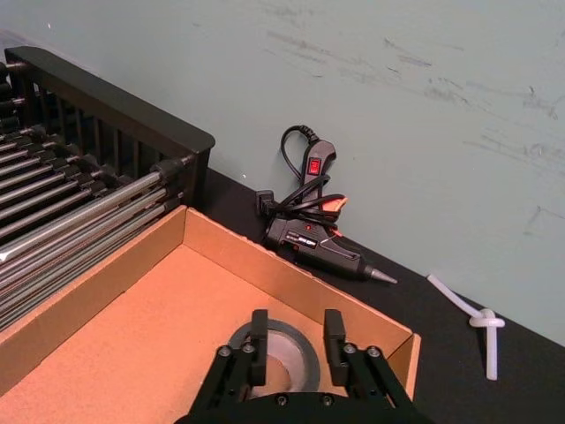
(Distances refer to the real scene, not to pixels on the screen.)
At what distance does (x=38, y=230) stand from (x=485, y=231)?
0.32m

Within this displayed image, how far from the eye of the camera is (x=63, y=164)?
1.040 ft

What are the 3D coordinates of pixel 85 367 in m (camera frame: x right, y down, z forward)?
(-0.117, 0.088, 0.201)

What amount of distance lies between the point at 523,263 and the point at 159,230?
300mm

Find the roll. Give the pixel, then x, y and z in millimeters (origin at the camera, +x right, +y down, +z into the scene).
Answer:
[275,351], at (-6, 87, 227)

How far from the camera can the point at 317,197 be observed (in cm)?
30.6

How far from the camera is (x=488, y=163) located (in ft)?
0.88

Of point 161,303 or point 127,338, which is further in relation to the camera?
point 161,303

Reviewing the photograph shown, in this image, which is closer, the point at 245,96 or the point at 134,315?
the point at 134,315

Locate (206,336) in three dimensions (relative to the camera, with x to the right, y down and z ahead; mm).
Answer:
(-54, 82, 236)

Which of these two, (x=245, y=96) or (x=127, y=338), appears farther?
(x=245, y=96)

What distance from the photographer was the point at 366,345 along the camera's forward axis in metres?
0.26

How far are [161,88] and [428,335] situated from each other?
1.188ft

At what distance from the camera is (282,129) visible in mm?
334

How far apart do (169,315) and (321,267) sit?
0.14 metres

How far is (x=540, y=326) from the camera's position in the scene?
31.9 cm

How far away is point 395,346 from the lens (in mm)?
247

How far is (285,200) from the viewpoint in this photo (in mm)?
302
